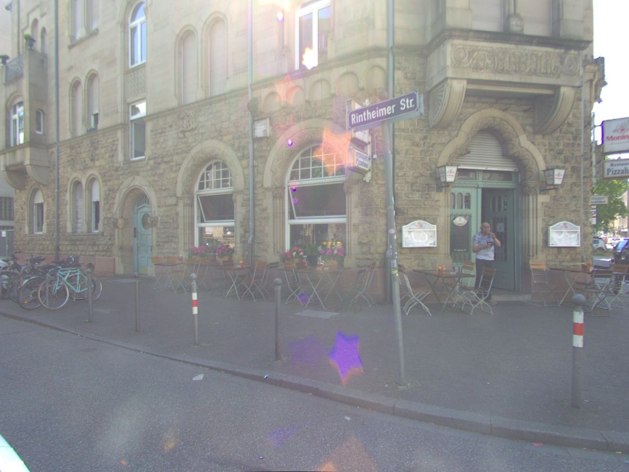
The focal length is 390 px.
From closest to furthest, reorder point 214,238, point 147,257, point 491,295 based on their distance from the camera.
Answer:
point 491,295 < point 214,238 < point 147,257

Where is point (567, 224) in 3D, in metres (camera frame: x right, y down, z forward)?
(5.60, -0.24, 8.99)

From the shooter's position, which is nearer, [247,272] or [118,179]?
[247,272]

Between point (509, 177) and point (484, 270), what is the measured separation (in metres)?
2.55

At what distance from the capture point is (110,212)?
13.8m

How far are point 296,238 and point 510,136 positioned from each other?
5.51 m

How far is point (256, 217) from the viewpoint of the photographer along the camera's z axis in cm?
1020

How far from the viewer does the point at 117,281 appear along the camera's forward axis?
41.2 ft

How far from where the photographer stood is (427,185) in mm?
8487

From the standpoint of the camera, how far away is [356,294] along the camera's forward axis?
8649 mm

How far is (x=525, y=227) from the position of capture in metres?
9.16

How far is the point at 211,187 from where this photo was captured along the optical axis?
12.0 metres

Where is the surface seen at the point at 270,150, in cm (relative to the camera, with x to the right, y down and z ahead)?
(-112, -212, 993)

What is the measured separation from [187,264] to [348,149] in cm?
486

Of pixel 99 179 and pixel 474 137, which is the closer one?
pixel 474 137

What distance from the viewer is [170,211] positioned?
12.0 m

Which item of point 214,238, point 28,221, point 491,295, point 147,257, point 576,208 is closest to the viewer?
point 491,295

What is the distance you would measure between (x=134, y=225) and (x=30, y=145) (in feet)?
21.4

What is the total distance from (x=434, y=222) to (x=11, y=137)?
1889 centimetres

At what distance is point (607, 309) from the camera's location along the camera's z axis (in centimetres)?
795

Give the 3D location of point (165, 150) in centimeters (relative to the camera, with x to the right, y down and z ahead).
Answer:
(-472, -262, 1213)

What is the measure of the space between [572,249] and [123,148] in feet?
44.7

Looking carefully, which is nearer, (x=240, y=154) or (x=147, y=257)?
(x=240, y=154)
